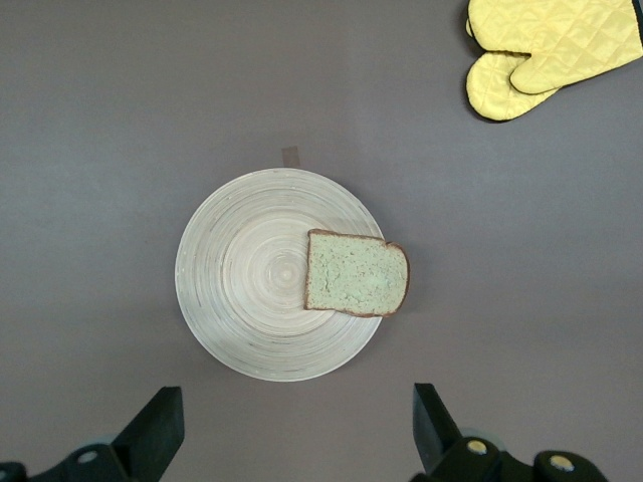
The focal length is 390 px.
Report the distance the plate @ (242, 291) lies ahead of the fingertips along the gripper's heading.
40.9 centimeters

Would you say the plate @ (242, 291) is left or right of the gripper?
left

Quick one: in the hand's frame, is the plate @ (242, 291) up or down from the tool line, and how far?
down 4.2 centimeters

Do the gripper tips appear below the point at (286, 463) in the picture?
no

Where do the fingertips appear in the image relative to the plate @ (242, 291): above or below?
below

